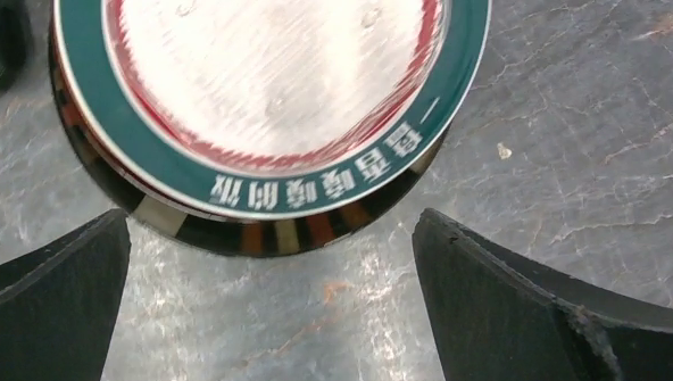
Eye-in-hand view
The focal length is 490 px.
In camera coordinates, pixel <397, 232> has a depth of 29 cm.
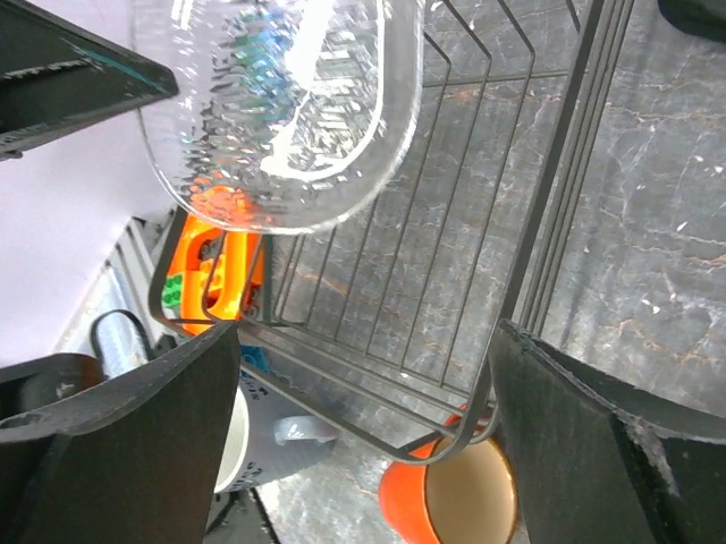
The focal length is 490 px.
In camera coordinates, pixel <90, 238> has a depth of 63 cm.
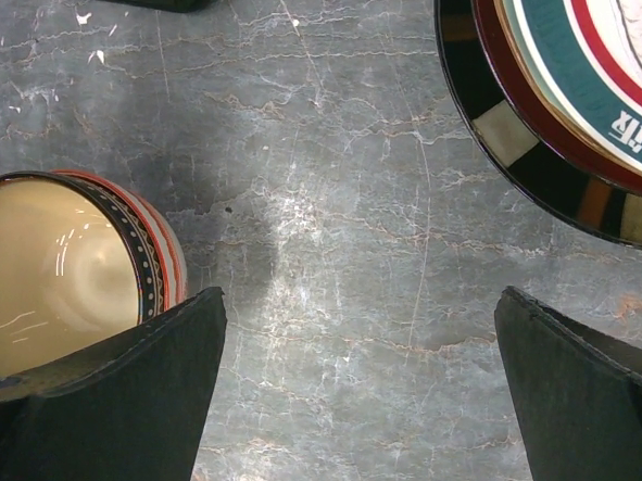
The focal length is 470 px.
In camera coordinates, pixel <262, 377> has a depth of 29 cm.
